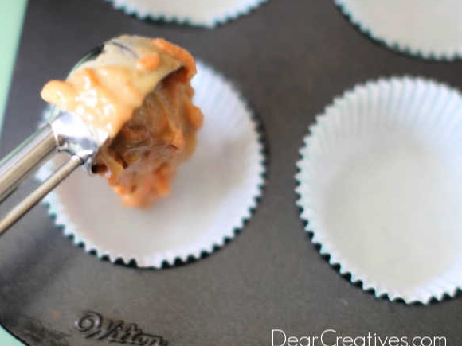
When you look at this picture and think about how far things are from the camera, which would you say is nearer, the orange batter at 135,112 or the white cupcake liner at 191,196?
The orange batter.
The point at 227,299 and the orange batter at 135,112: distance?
~6.4cm.
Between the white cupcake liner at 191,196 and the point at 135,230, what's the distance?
~2.2cm.
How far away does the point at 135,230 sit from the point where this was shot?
~27.7cm.
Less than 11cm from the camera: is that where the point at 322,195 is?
No.
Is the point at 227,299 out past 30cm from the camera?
No.
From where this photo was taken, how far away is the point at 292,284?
~25.8cm.
